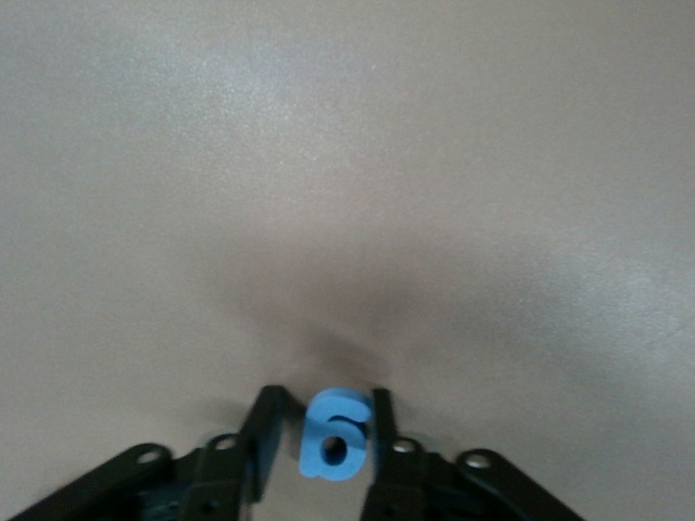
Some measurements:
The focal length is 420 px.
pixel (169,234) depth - 14.8 cm
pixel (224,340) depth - 15.4 cm
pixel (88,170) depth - 14.5 cm
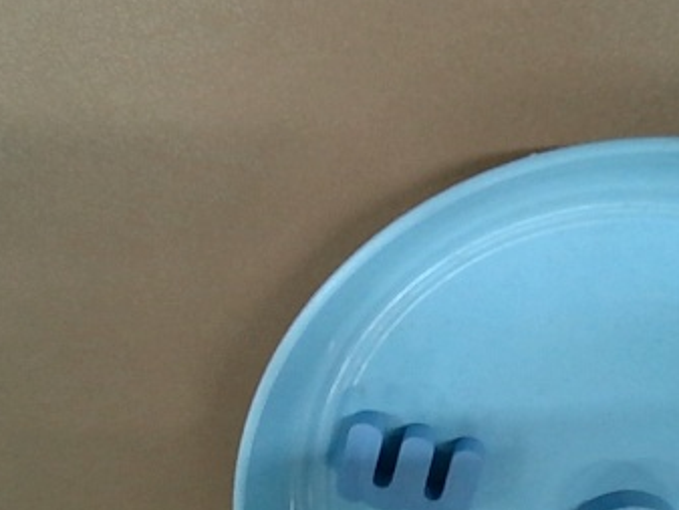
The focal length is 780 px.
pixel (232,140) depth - 20.2 cm
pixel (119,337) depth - 22.0 cm
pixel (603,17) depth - 18.1 cm
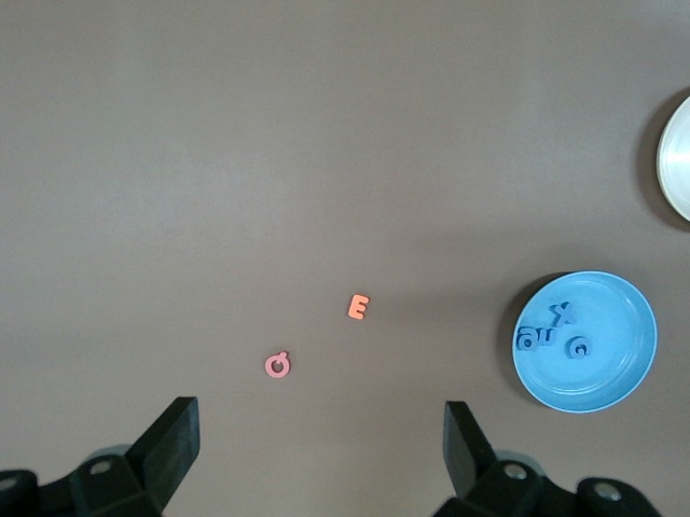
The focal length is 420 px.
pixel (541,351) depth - 58.0 cm
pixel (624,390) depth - 57.1 cm
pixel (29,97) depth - 53.5 cm
